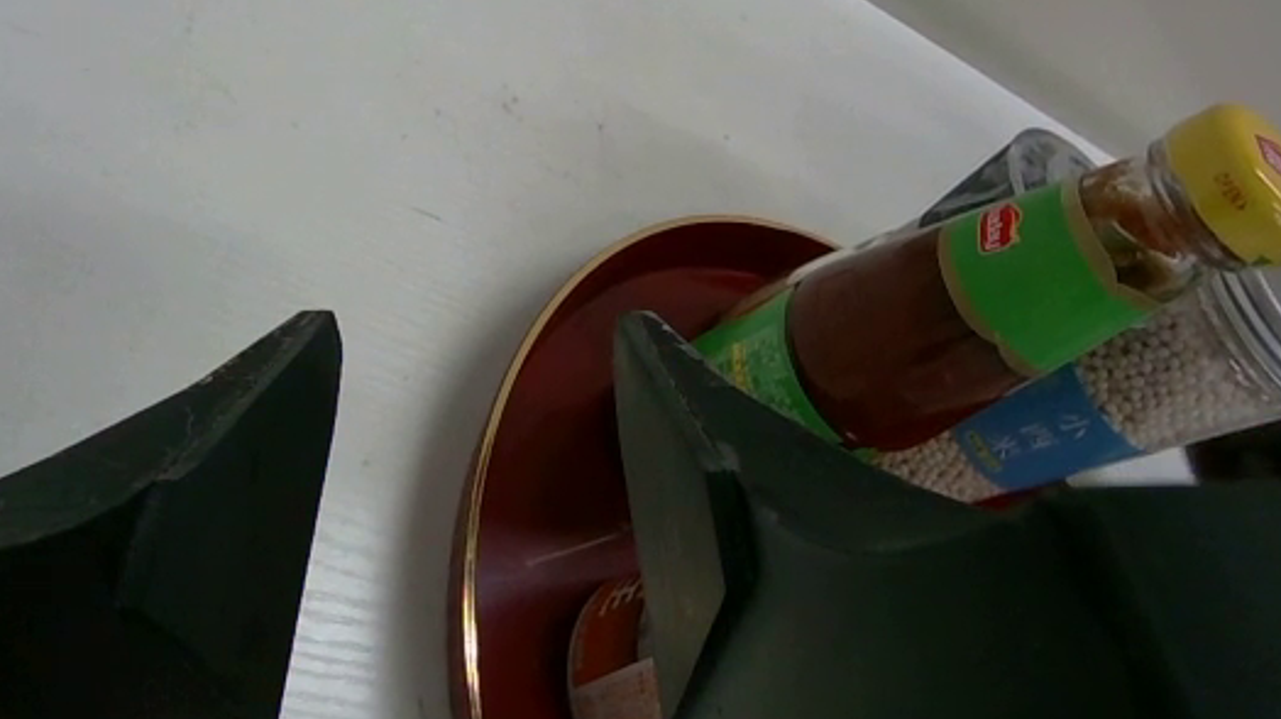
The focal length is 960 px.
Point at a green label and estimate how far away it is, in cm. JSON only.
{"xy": [1035, 284], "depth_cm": 20.5}
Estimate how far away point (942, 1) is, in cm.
59.8
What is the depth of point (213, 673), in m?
0.091
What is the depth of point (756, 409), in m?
0.099
